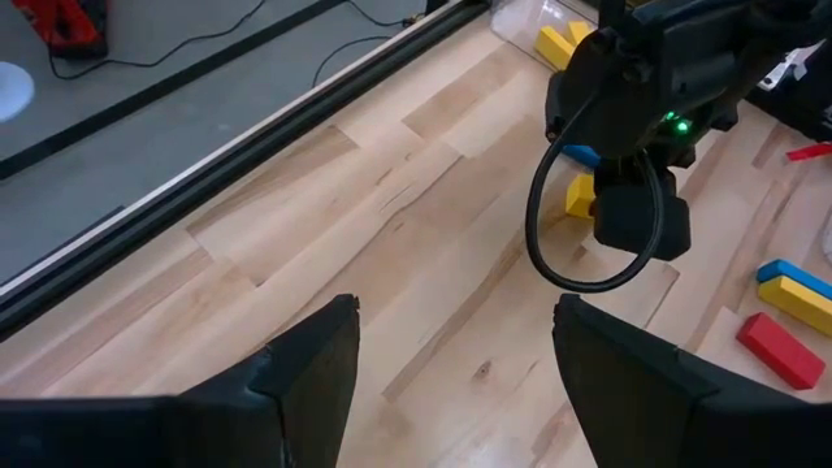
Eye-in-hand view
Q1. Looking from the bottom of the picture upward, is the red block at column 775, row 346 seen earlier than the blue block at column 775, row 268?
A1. Yes

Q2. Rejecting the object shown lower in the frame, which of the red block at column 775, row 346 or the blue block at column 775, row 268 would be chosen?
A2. The blue block

